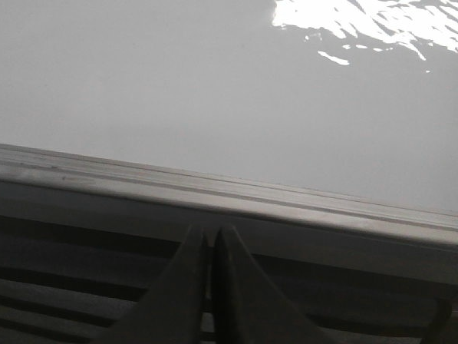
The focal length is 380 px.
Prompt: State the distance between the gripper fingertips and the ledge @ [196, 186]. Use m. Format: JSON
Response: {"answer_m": 0.086}

